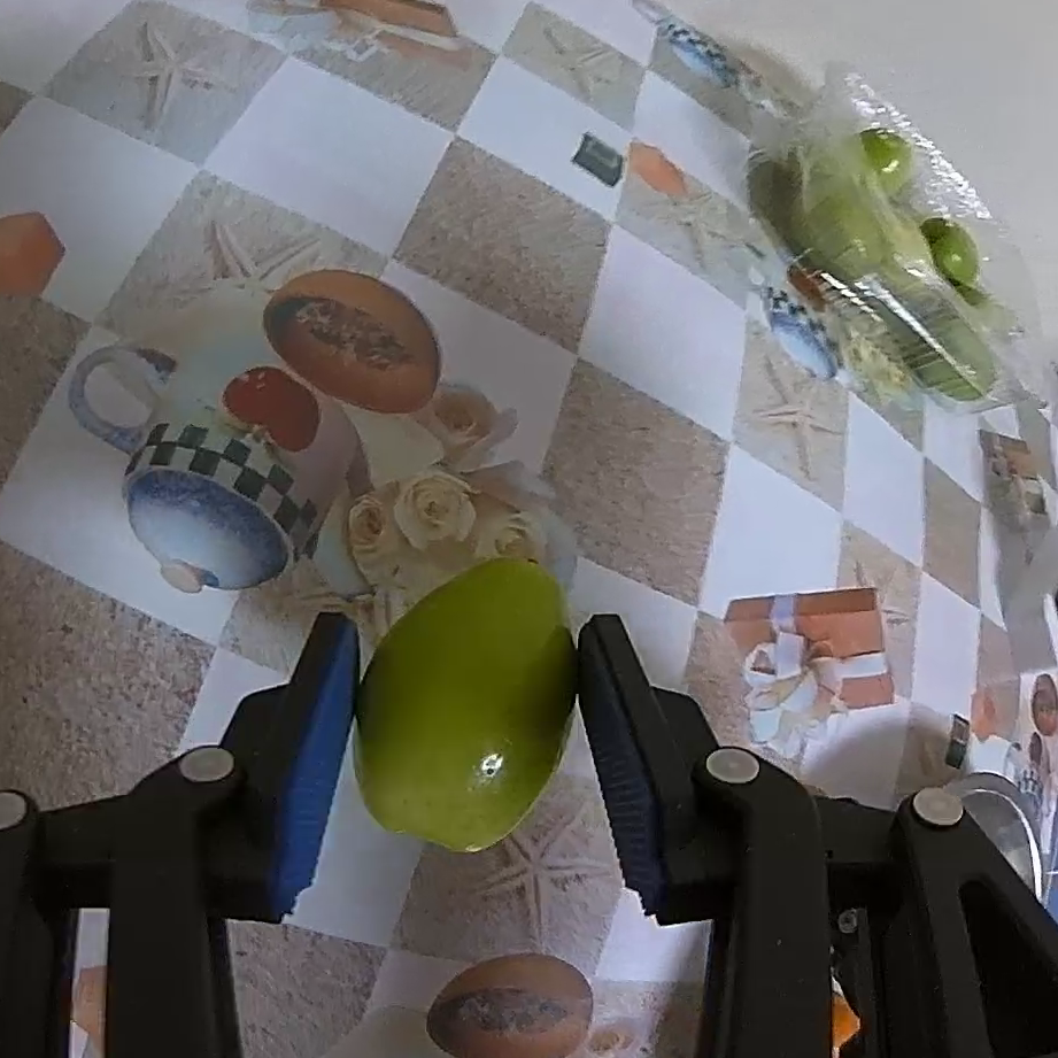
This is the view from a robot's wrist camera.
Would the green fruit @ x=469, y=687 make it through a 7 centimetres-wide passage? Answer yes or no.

yes

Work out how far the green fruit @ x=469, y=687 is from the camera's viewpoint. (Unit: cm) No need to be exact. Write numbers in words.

ten centimetres

